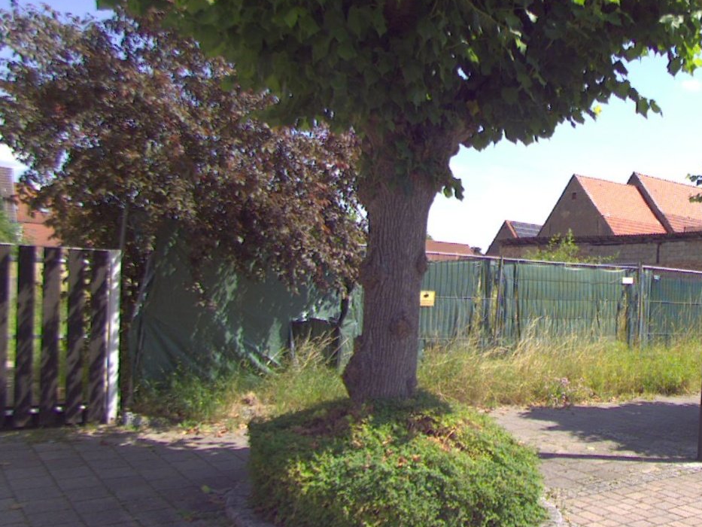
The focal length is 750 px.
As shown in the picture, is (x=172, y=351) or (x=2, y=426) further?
(x=172, y=351)

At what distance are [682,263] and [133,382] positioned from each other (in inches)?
1352

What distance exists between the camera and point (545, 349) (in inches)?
401

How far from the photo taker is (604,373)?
10.2 m

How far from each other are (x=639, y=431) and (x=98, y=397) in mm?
5356

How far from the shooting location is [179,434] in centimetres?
686

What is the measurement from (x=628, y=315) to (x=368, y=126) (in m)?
9.69

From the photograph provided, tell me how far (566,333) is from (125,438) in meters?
7.57

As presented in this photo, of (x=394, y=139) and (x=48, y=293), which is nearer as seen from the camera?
(x=394, y=139)

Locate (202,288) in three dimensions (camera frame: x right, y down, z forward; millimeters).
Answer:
(-1522, 272, 8274)

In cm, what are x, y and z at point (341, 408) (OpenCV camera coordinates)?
(-6, 91, 494)

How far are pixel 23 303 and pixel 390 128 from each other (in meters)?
3.84

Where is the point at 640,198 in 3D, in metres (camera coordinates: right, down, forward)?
(22.45, -4.98, 55.72)

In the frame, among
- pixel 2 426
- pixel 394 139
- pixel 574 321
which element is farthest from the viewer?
pixel 574 321

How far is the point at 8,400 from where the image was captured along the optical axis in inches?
332

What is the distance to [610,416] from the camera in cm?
843

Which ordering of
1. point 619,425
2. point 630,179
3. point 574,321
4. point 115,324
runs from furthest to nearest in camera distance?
point 630,179
point 574,321
point 619,425
point 115,324

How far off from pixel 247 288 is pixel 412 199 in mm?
4125

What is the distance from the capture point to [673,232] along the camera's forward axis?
36.7m

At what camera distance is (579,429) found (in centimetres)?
762

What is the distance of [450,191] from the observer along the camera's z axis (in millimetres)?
5189

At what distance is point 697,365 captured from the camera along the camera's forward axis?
11.2 meters

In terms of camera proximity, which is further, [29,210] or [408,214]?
[29,210]
